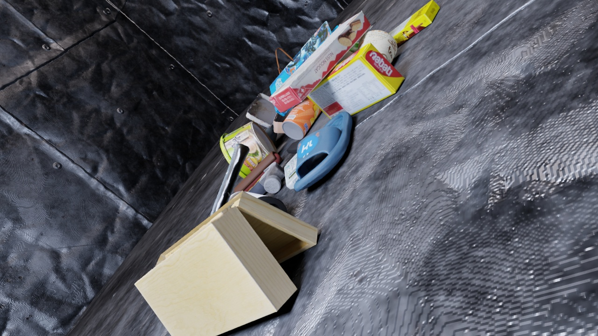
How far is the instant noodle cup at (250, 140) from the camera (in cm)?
112.4
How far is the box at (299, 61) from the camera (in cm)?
102.6
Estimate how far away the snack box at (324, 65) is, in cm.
83.9
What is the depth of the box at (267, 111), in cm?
120.3
